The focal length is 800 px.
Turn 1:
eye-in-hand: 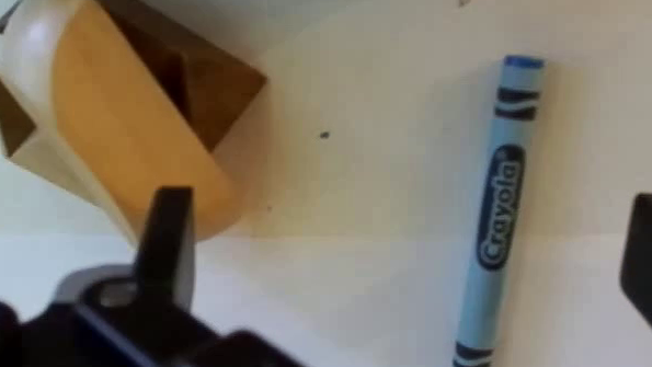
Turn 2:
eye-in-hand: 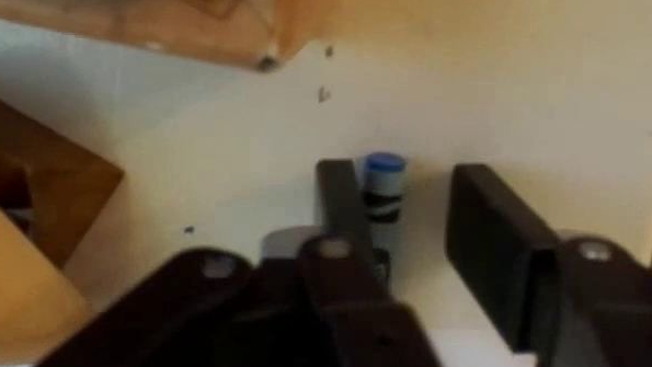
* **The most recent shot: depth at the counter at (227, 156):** 179 mm
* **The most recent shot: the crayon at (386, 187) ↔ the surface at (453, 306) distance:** 58 mm
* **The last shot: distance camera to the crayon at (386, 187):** 163 mm
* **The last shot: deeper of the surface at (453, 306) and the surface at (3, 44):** the surface at (3, 44)
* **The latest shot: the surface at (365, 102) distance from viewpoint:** 171 mm
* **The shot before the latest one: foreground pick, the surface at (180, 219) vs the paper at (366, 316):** the surface at (180, 219)
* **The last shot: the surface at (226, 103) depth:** 175 mm
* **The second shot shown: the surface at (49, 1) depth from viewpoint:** 118 mm
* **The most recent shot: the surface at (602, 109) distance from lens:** 165 mm
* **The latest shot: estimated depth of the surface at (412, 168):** 174 mm
